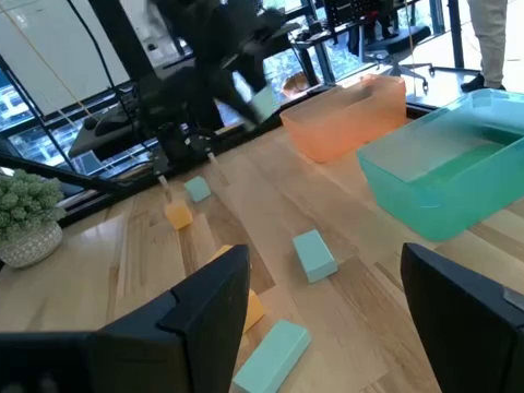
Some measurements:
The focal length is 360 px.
Q: Counting objects from the left edge of the photo, would the orange block @ (x=178, y=214) be counted before the teal block @ (x=261, y=376)?
A: yes
Q: Suppose this photo were printed on window glass so it reads correctly from indoors. Seen from indoors, is the teal block @ (x=261, y=376) to the right or left of the orange block @ (x=178, y=214)?
A: right
Q: If the camera's view of one object were obstructed by the other after lining them up, which would be doing the obstructing, the teal block @ (x=261, y=376) or the orange block @ (x=178, y=214)?
A: the teal block
